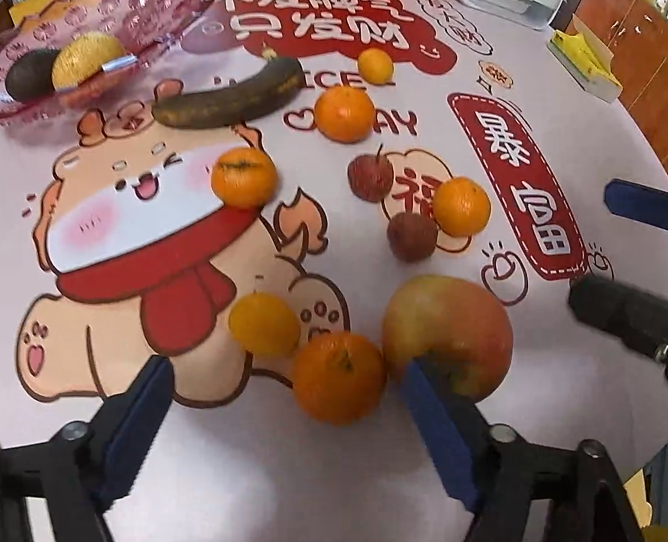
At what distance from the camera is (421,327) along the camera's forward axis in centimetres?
14.5

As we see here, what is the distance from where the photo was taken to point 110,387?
15.5 cm

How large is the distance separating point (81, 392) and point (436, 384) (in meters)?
0.180

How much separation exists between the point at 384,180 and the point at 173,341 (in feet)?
0.521

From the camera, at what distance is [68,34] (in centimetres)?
24.7

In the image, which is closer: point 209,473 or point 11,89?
point 209,473

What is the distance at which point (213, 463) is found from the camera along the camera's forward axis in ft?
0.498

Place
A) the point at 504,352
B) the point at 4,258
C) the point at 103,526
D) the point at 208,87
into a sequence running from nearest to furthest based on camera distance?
the point at 103,526 < the point at 504,352 < the point at 4,258 < the point at 208,87

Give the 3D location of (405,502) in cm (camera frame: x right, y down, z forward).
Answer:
(4.3, 12.6, 16.0)

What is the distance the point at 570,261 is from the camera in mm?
252

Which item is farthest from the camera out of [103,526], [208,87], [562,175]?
[562,175]

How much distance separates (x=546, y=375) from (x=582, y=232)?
0.501 ft

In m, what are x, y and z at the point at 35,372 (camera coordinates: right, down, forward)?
(-0.174, 0.062, 0.146)

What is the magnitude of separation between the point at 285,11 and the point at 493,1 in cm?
41.9

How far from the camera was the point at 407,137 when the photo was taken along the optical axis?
10.63 inches

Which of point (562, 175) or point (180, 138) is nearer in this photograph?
point (180, 138)

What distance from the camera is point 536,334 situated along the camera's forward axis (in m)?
0.217

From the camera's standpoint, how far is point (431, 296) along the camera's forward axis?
6.00 inches

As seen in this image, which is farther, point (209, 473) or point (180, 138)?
point (180, 138)

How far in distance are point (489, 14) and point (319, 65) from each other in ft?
1.531

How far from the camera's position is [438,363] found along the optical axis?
0.139 m

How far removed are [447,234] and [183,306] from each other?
0.174m

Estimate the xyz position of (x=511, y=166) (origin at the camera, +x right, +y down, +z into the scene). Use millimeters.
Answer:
(166, -93, 284)
